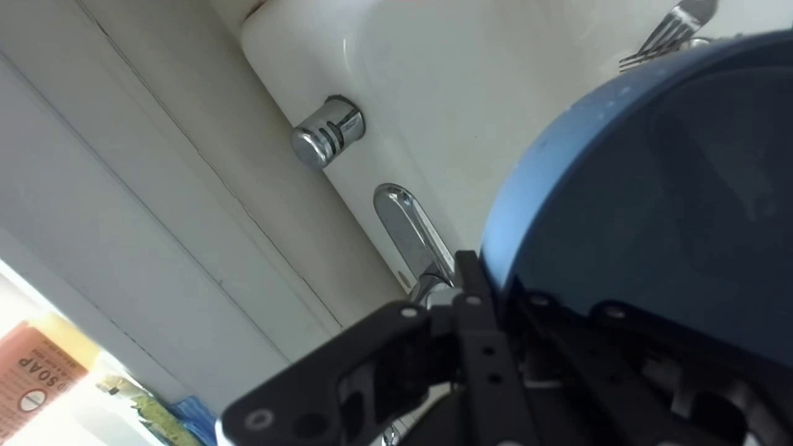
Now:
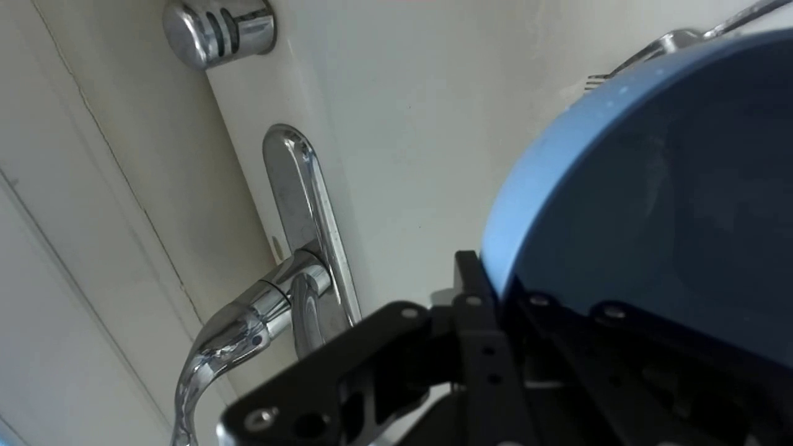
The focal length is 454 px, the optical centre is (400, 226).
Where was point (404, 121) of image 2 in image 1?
[475, 149]
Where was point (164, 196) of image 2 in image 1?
[312, 263]
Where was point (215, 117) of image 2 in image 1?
[331, 193]
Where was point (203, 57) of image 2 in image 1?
[323, 158]
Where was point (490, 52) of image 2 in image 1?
[529, 70]
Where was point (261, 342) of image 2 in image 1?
hidden
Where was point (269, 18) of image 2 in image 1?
[357, 114]
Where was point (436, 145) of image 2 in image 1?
[507, 158]
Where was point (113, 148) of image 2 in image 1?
[272, 239]
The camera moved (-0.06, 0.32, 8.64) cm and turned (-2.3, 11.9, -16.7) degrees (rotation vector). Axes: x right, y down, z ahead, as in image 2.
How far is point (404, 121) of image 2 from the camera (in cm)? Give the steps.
Match in image 1: (475, 149)
Lens distortion: small
Corrected for the turn = (475, 149) rotated by (2.3, -11.9, 16.7) degrees = (403, 143)
Parallax in y = 143 - 121 = 22 px
Pixels from centre = 143 - 226 = -83 px
Depth = (focal length * move down - pixels from centre * move ahead) / parallax = (454 * 0.32 - (-83) * 8.64) / 22 = (145.28 - (-717.12)) / 22 = 862.4 / 22 = 39.2 cm
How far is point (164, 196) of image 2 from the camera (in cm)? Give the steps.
Match in image 1: (312, 263)
Lens distortion: small
Corrected for the turn = (312, 263) rotated by (2.3, -11.9, 16.7) degrees = (205, 204)
Parallax in x = 205 - 164 = 41 px
Pixels from centre = 205 - 400 = -195 px
Depth = (focal length * move right - pixels from centre * move ahead) / parallax = (454 * (-0.06) - (-195) * 8.64) / 41 = (-27.24 - (-1684.8)) / 41 = 1657.56 / 41 = 40.4 cm
